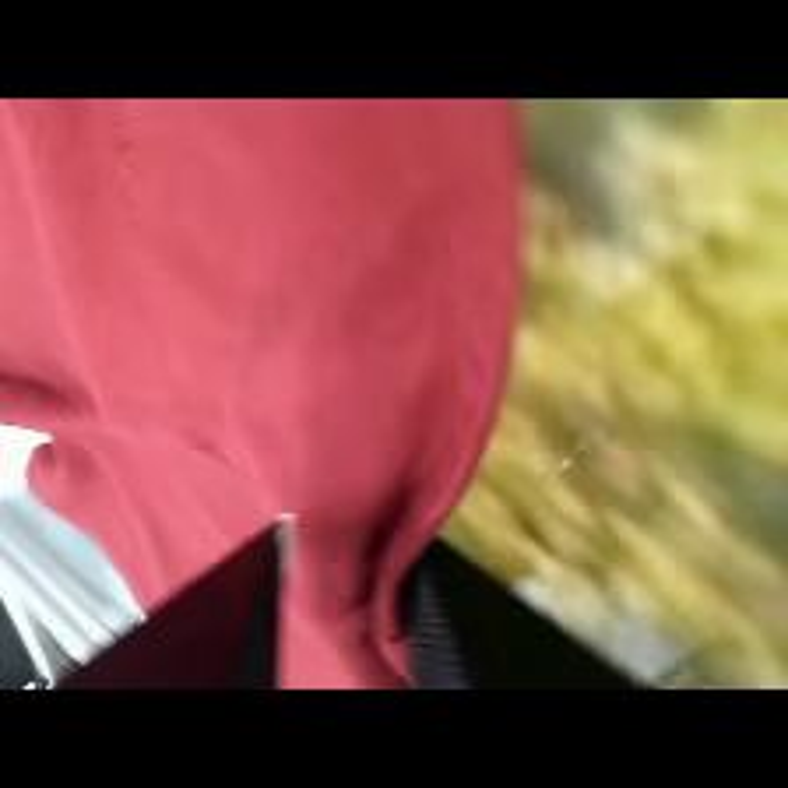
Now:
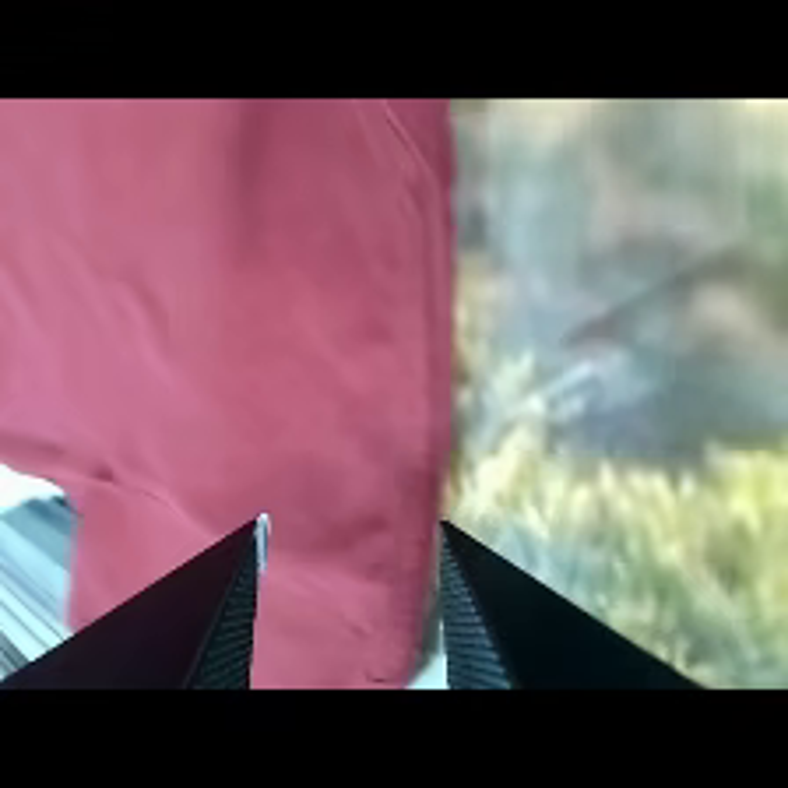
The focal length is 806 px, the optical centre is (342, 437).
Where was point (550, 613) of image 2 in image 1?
on the gripper
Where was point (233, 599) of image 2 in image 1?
on the gripper
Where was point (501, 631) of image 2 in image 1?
on the gripper
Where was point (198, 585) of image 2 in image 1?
on the gripper
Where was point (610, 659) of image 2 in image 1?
on the gripper
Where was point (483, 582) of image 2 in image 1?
on the gripper
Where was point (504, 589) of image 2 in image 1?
on the gripper
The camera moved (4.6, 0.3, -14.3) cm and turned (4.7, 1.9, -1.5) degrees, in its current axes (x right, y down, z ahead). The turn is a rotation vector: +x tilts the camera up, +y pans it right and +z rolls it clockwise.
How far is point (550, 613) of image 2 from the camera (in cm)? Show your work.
Match in image 1: it moves with the camera, so can't triangulate
Depth ≈ 12.6 cm
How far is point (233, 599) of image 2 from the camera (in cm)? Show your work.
Match in image 1: it moves with the camera, so can't triangulate
Depth ≈ 13.5 cm
